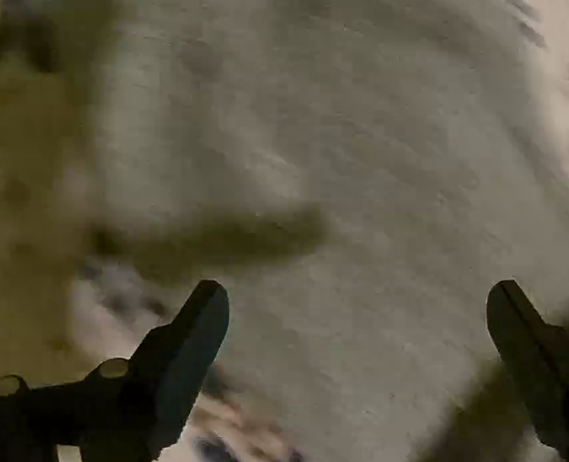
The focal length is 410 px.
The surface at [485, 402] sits 223 mm from the camera.
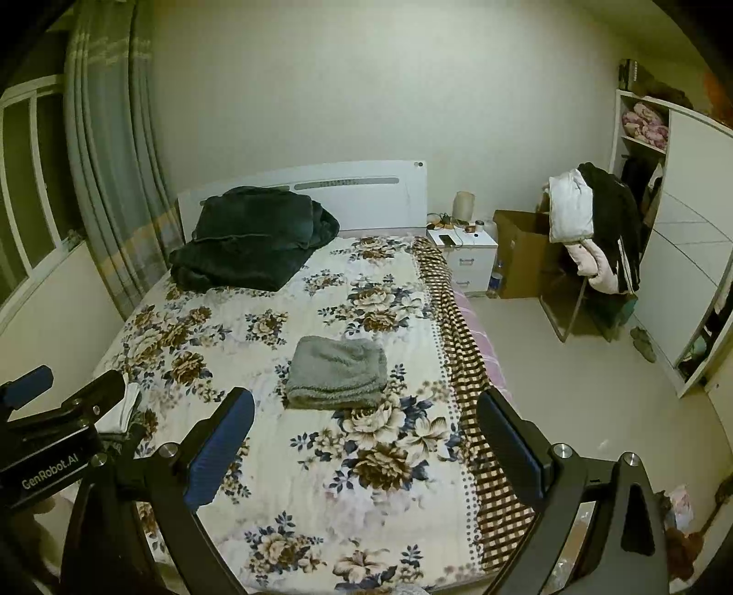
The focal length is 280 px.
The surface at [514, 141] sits 1567 mm from the camera.
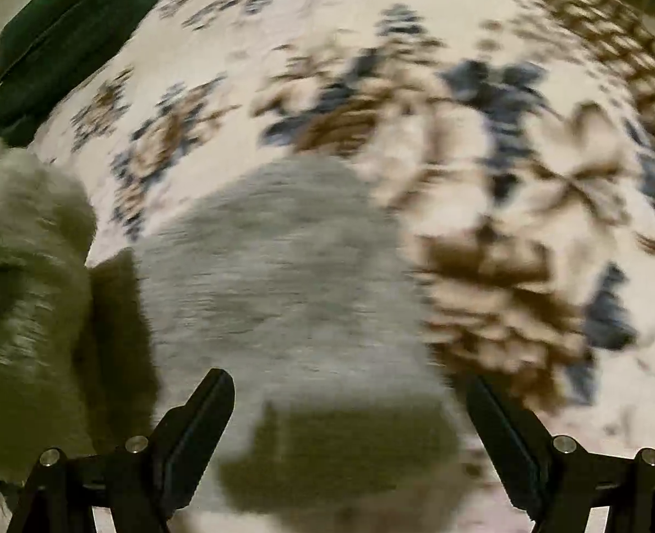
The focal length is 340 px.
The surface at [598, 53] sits 230 mm from the camera.
